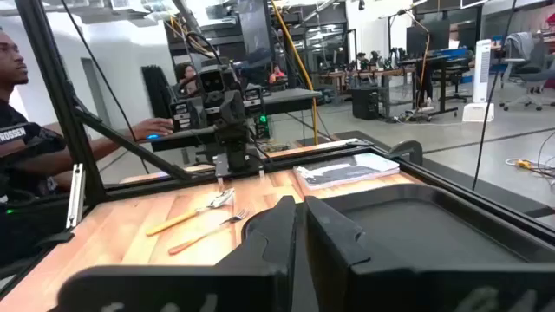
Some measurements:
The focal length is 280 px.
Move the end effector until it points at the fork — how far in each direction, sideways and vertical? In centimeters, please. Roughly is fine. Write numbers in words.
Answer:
Seventeen centimetres left, then twenty-five centimetres down
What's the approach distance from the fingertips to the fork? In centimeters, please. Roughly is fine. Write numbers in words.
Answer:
Twenty-eight centimetres
